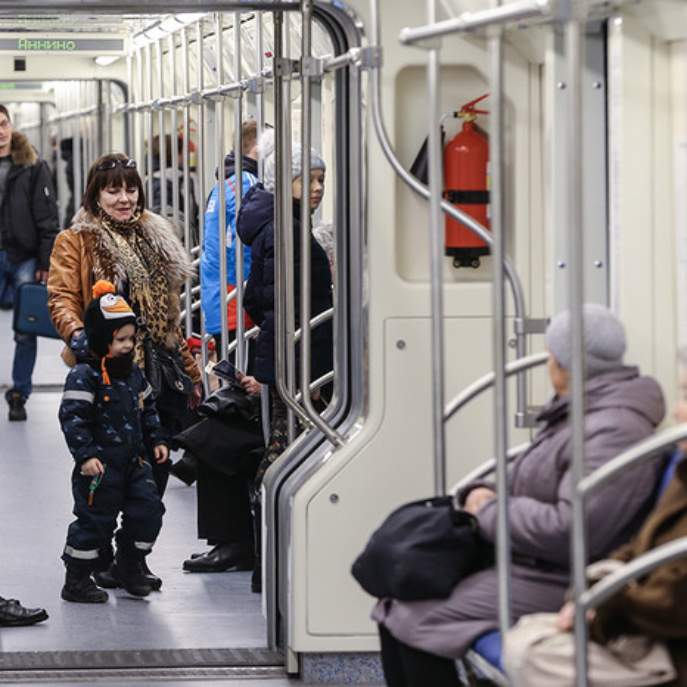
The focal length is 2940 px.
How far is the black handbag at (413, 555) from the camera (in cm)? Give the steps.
Edges: (365, 592), (473, 515)
Physical span ≈ 29.9 cm
Span in the image = sqrt((473 - 365)^2 + (592 - 515)^2) = 133 px
Depth = focal length * physical span / span in the image = 2940 * 29.9 / 133 = 660.9 cm
